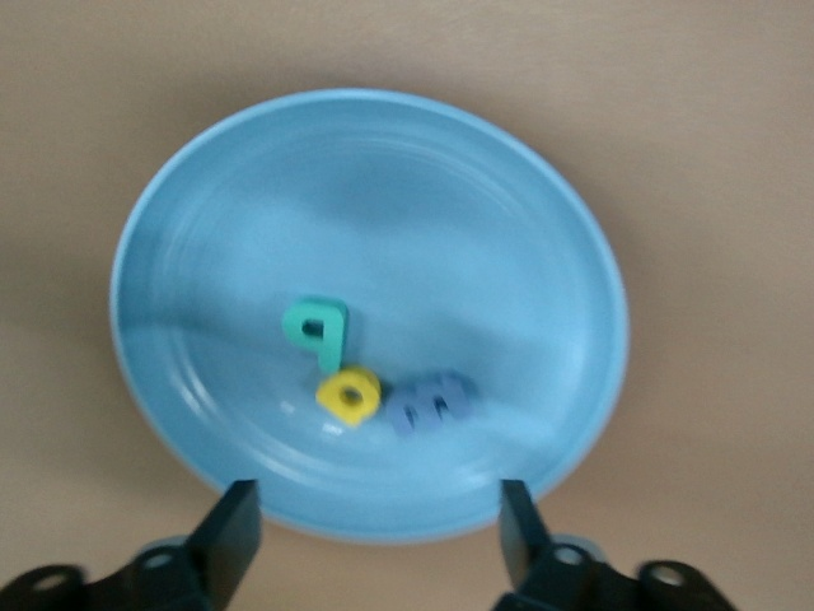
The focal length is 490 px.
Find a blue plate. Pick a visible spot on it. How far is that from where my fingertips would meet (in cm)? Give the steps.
Where the fingertips would meet: at (379, 497), depth: about 16.4 cm
Blue plate: at (386, 203), depth: about 18.5 cm
Forward = object depth - fingertip depth = 18.5 - 16.4 = 2.1 cm
Right of the fingertips: about 0.1 cm
Down from the fingertips: about -10.3 cm
Distance = sqrt(forward^2 + right^2 + down^2) = sqrt(2.1^2 + 0.1^2 + (-10.3)^2) = 10.5 cm
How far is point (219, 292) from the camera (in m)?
0.20
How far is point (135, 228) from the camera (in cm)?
17.2
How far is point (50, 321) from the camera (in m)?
0.22
